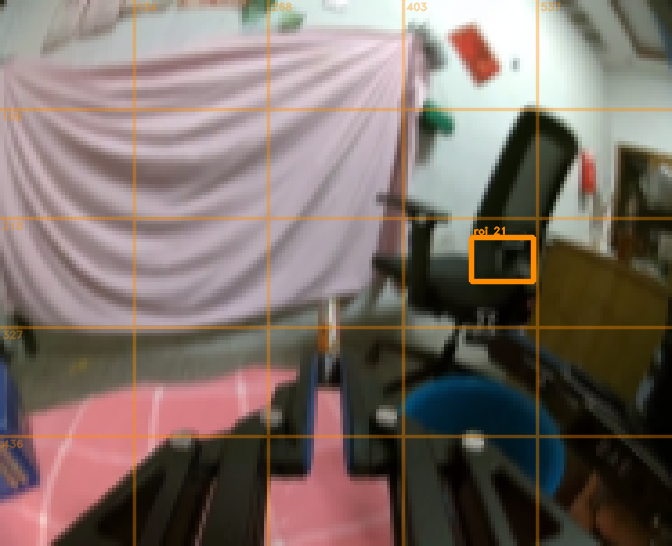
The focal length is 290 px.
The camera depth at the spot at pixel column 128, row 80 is 581 millimeters.
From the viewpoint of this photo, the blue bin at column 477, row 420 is 389 millimeters away.
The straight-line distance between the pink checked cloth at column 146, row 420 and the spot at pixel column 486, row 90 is 1723 millimeters.
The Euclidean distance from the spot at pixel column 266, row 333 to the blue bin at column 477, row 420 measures 904 millimeters.
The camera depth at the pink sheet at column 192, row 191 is 822 millimeters.
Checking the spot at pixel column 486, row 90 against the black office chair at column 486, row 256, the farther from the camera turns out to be the spot at pixel column 486, row 90.
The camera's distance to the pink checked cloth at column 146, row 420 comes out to 220 millimeters.
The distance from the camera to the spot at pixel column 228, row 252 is 932 millimeters.
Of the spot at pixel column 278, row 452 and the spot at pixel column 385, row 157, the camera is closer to the spot at pixel column 278, row 452.
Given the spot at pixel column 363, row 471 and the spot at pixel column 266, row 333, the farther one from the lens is the spot at pixel column 266, row 333.
